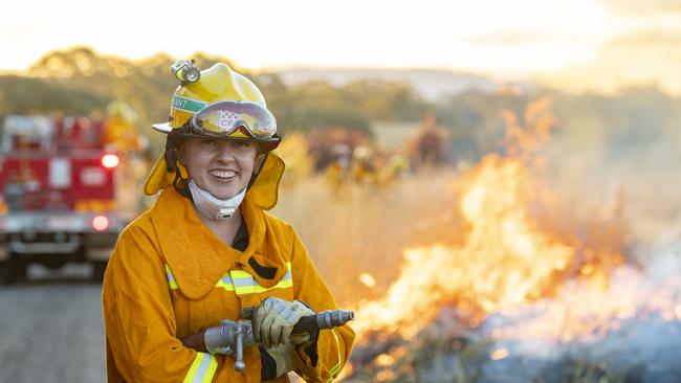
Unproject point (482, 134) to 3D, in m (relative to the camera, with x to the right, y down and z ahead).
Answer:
(4.03, -1.62, 33.88)

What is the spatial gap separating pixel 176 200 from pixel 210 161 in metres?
0.15

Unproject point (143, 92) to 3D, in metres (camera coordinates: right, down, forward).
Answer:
(-2.42, -1.21, 14.61)

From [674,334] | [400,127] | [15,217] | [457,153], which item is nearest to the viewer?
[674,334]

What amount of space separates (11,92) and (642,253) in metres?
39.7

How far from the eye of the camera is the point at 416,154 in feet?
113

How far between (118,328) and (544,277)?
17.2 feet

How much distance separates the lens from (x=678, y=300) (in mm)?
7348

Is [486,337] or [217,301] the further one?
[486,337]

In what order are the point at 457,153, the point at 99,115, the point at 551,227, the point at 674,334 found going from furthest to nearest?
the point at 457,153
the point at 99,115
the point at 551,227
the point at 674,334

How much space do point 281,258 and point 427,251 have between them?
5.06m

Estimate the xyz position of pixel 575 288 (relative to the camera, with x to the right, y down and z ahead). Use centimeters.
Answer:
(151, 62, 764)

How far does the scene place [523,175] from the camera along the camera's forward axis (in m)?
9.84

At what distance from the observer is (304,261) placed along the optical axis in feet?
11.8

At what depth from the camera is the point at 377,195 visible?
45.1ft

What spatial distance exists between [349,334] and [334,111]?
49.3 m

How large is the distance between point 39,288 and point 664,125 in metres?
11.0

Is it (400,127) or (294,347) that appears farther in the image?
(400,127)

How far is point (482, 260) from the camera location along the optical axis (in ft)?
27.5

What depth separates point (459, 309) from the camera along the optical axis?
780 centimetres

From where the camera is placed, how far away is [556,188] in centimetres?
1194

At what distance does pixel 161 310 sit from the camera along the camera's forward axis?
321 cm

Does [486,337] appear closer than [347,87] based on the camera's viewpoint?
Yes
